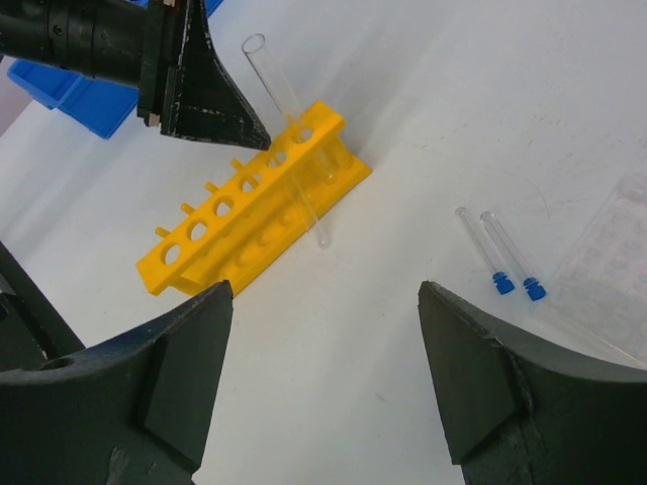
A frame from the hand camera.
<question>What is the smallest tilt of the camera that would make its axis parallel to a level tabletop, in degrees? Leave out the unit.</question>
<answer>59</answer>
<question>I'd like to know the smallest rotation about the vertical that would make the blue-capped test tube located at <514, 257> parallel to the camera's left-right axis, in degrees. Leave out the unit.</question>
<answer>71</answer>
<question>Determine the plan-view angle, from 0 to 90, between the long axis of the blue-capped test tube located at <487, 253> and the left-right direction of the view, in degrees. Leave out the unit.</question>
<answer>73</answer>
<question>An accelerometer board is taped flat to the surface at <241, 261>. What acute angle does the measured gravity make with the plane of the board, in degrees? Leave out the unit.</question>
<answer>77</answer>
